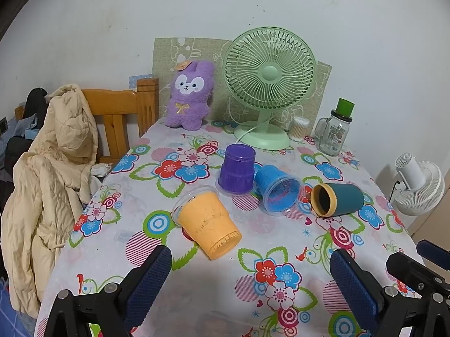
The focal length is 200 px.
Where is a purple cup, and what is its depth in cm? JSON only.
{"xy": [237, 171], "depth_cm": 33.6}
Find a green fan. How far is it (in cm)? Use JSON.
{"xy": [269, 66], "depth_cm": 35.9}
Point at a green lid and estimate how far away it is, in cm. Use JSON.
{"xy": [345, 106], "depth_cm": 50.2}
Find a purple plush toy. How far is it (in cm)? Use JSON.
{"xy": [193, 86], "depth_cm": 49.6}
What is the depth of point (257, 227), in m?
0.32
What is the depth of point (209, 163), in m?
0.44
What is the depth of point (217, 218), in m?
0.24
